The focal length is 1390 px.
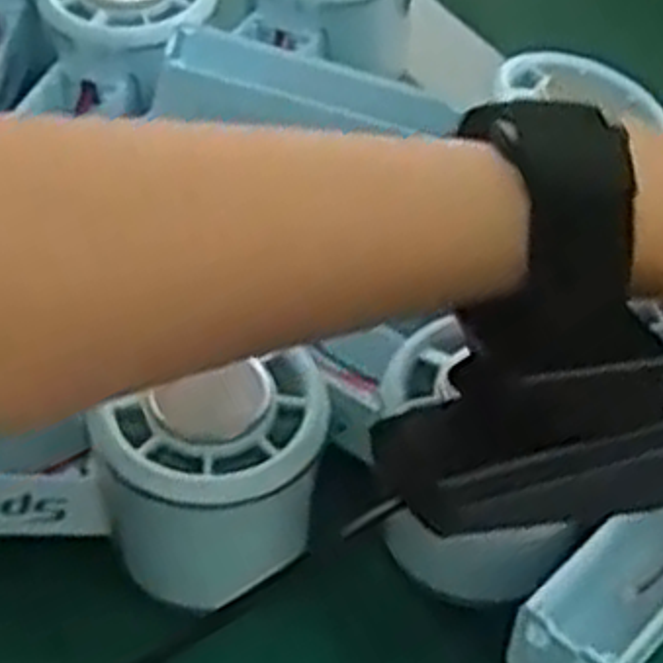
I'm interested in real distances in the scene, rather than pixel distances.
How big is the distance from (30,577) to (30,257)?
14.6 cm

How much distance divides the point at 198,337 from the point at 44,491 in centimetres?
9.6

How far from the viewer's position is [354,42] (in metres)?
0.475

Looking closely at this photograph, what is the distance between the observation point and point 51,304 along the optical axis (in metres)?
0.248

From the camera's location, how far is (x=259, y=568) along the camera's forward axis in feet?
1.219

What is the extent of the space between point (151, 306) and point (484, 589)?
145 millimetres

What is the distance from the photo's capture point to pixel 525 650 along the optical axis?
335 mm

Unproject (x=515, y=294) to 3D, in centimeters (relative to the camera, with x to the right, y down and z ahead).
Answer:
(3.8, -0.8, 29.2)

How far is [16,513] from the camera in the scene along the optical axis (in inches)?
13.79

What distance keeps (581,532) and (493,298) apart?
0.081 meters

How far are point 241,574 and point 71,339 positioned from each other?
13.3cm

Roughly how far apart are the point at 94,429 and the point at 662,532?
0.487 ft

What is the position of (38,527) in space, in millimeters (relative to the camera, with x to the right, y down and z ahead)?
(-76, 50, 356)

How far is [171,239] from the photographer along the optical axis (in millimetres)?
246

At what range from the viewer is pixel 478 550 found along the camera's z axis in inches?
14.00

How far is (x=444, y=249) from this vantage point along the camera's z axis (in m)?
0.273

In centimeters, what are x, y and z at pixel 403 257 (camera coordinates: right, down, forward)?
(1.4, -1.4, 27.1)

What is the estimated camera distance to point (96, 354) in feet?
0.862
